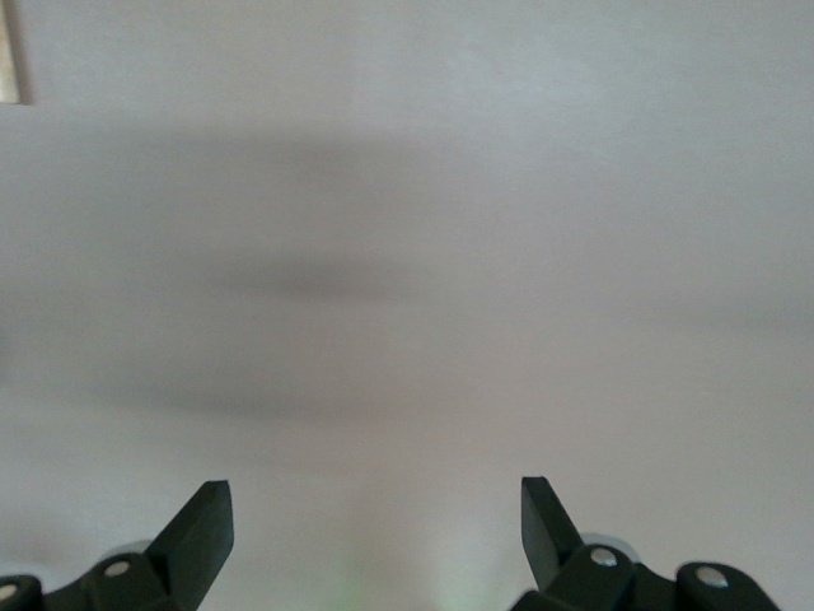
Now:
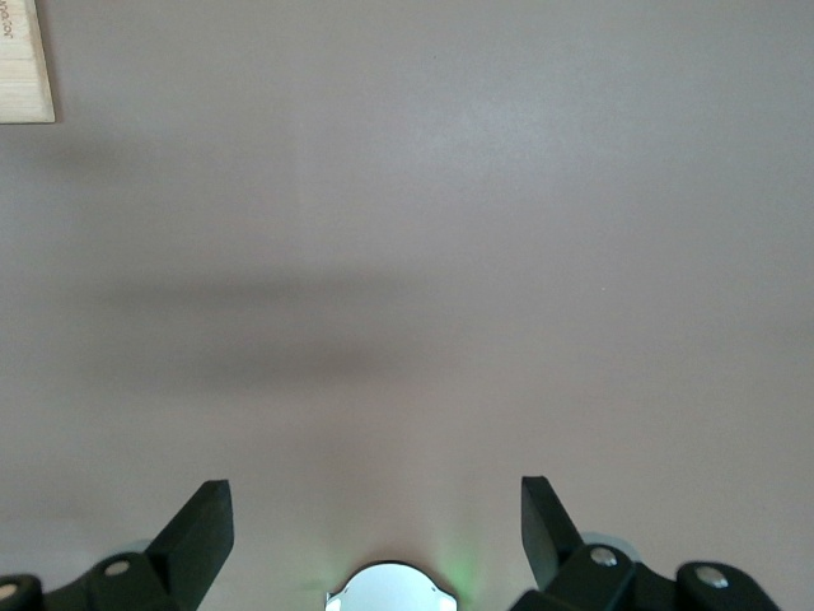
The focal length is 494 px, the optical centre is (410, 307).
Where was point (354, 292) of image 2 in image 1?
[399, 363]
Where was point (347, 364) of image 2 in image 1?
[379, 440]
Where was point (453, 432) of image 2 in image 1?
[491, 521]
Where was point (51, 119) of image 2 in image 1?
[13, 99]
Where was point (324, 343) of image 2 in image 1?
[355, 414]
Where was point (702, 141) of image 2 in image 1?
out of view
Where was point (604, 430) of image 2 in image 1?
[663, 538]
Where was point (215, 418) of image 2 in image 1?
[214, 477]
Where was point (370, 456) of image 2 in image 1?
[392, 534]
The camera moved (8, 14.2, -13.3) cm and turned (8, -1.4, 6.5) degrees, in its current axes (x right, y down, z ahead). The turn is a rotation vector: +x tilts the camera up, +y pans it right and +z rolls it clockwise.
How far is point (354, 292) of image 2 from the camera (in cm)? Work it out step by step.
Same point in image 1: (399, 363)
Lens distortion: small
Corrected for the turn = (399, 363) rotated by (-8, 1.4, -6.5) degrees = (421, 435)
Disparity in y = 435 - 292 = 143 px
Pixels from centre = 435 - 307 = 128 px
Depth = (focal length * move down - pixels from centre * move ahead) / disparity = (494 * 14.2 - 128 * (-13.3)) / 143 = (7014.8 - (-1702.4)) / 143 = 8717.2 / 143 = 61.0 cm
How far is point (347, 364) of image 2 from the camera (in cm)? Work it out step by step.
Same point in image 1: (379, 440)
Lens distortion: small
Corrected for the turn = (379, 440) rotated by (-8, 1.4, -6.5) degrees = (410, 519)
Disparity in y = 519 - 364 = 155 px
Pixels from centre = 519 - 307 = 212 px
Depth = (focal length * move down - pixels from centre * move ahead) / disparity = (494 * 14.2 - 212 * (-13.3)) / 155 = (7014.8 - (-2819.6)) / 155 = 9834.4 / 155 = 63.4 cm
